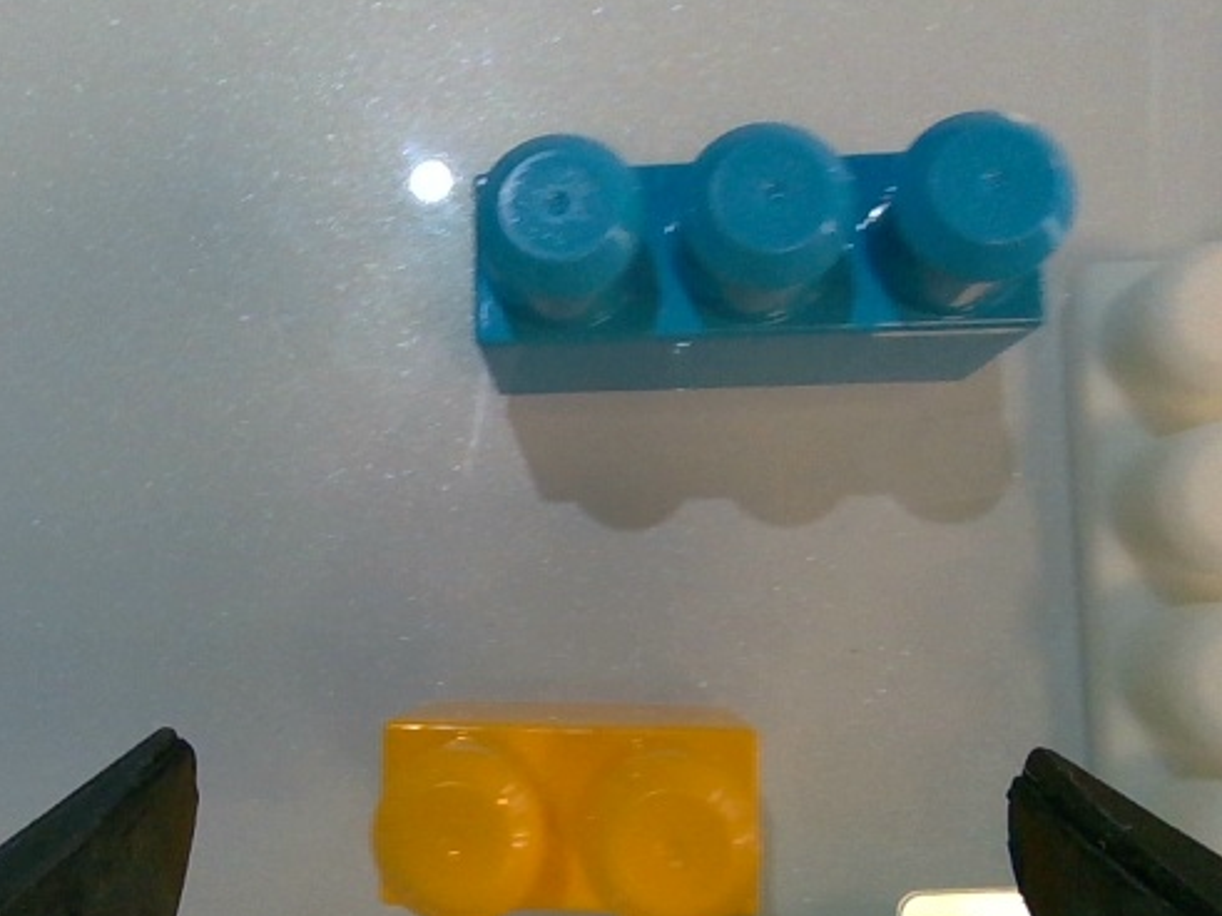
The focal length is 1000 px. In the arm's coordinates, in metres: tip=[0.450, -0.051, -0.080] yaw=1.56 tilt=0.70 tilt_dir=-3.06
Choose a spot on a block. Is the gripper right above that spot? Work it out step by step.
Block: pixel (620, 812)
Going straight down, the gripper lands at: (583, 761)
Gap right in the picture ~ 0.005 m
Gap up in the picture ~ -0.007 m
Picture right, in the arm's axes = (cos(yaw), sin(yaw)) = (cos(1.56), sin(1.56)) = (0.011, 1.000)
Picture up, in the arm's axes = (-sin(yaw), cos(yaw)) = (-1.000, 0.011)
Move = gap right * picture right + gap up * picture up = 0.005 * (0.011, 1.000) + (-0.007) * (-1.000, 0.011) = (0.007, 0.005) m
Target = tip + move = (0.450, -0.051) + (0.007, 0.005) = (0.457, -0.046) m
Distance to move = sqrt(0.007**2 + 0.005**2) = 0.009 m
Lined up (within 0.02 m)? 0.009 < 0.02, so yes
